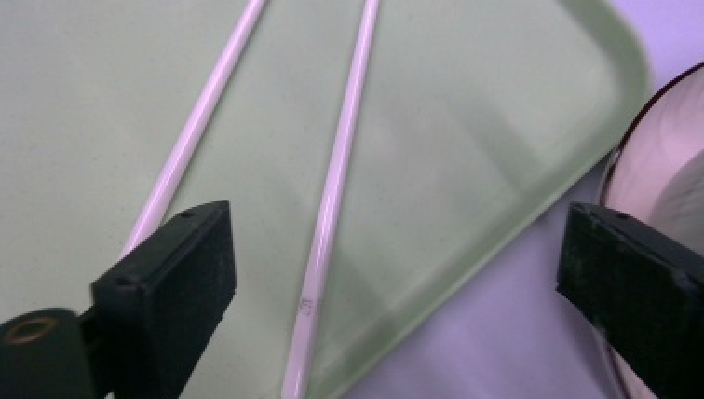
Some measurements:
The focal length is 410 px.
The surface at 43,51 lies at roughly 0.158 meters from the camera.
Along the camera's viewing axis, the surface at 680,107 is 0.146 meters out.
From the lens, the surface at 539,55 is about 0.172 meters away.
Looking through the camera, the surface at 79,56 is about 0.159 meters away.
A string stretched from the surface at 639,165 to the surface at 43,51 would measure 0.226 meters.
